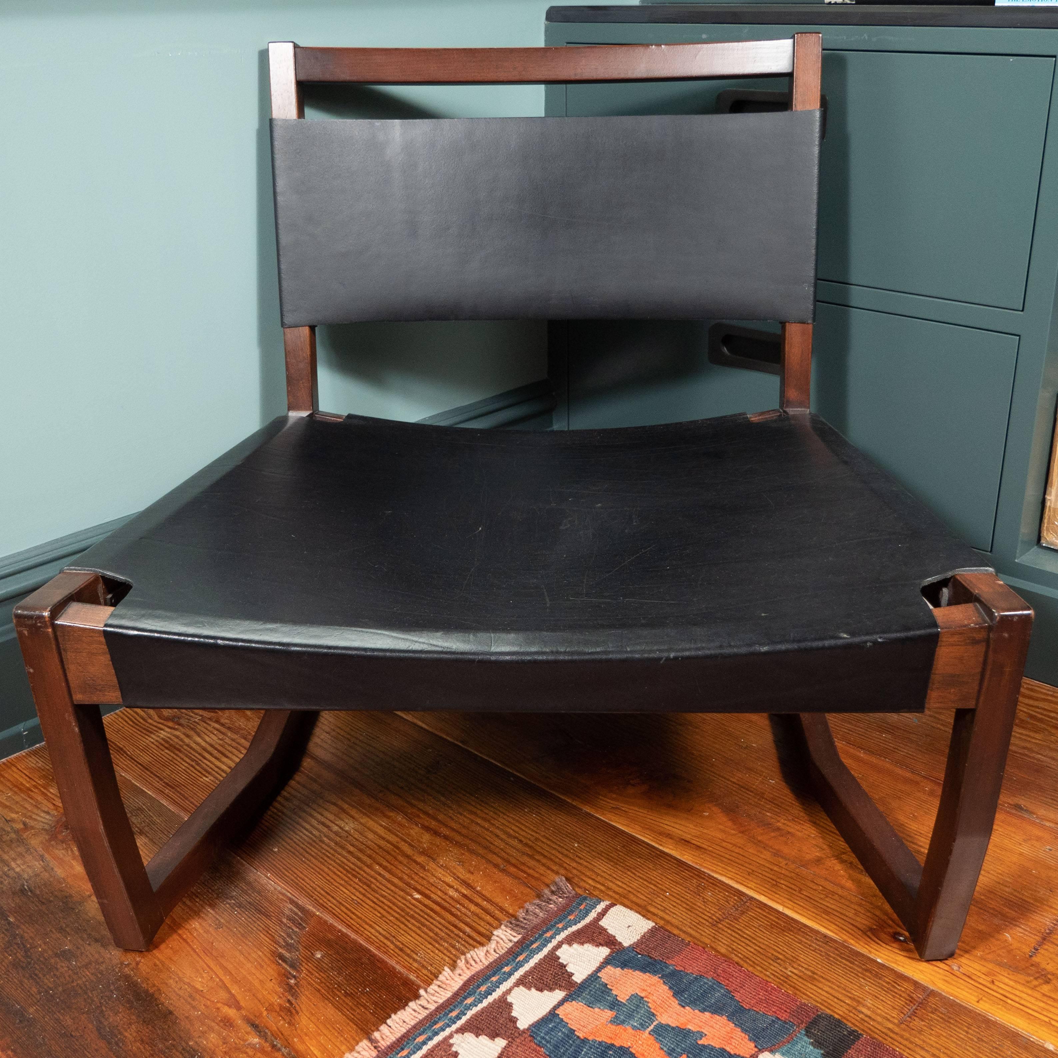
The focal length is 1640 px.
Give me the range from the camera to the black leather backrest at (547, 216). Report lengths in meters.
Looks like 1.569 m.
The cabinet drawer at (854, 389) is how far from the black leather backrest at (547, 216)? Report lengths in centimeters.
Just about 40.7 cm.
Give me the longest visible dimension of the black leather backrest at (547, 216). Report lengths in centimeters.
I make the black leather backrest at (547, 216) about 51.0 cm.
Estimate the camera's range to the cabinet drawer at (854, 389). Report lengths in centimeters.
About 175.4 cm.
